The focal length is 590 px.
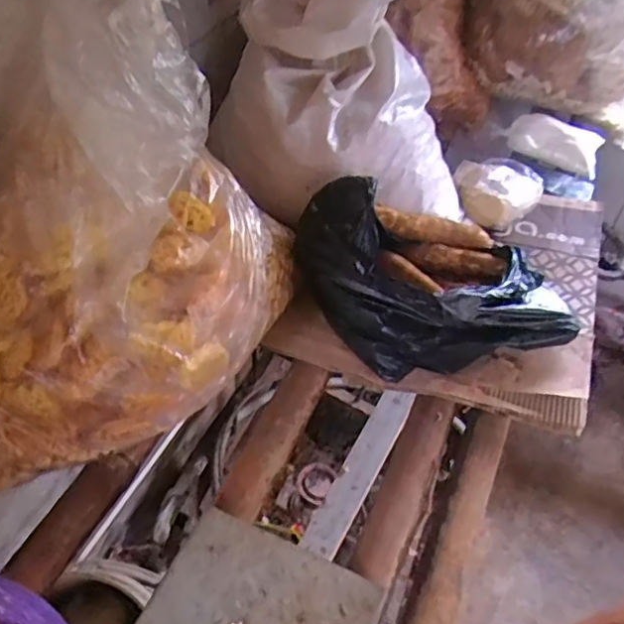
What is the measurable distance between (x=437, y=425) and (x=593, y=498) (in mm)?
1162

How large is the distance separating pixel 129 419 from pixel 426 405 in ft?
1.130

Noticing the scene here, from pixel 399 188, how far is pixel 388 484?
1.367 ft

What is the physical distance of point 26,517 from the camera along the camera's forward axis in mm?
1066

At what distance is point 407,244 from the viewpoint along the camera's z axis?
2.758ft

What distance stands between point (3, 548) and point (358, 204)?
818mm

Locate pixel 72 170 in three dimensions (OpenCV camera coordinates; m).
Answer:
(-0.212, -0.126, 0.520)

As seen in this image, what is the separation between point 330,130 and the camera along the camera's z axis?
772 millimetres

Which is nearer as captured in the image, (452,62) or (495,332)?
(495,332)

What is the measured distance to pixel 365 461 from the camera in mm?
1069

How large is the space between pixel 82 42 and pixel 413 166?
0.522 m

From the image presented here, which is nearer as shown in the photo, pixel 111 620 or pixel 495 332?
pixel 495 332

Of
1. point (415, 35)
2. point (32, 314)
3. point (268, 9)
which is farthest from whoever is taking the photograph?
point (415, 35)

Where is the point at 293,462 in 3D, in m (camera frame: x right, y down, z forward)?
(-0.054, 0.434, 1.692)

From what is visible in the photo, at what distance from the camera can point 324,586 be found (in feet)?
1.867

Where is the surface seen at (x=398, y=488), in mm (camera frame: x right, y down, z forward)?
(97, 197, 656)

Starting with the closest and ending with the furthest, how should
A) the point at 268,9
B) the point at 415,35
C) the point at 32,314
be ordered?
1. the point at 32,314
2. the point at 268,9
3. the point at 415,35

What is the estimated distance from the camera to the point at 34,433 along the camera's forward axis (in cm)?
62.6

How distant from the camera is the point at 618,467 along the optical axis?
5.534ft

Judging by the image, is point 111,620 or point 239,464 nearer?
point 239,464

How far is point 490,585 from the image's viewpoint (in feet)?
4.806

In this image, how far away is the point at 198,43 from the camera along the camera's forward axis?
102.0 centimetres

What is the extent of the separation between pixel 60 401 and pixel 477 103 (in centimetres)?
96.4
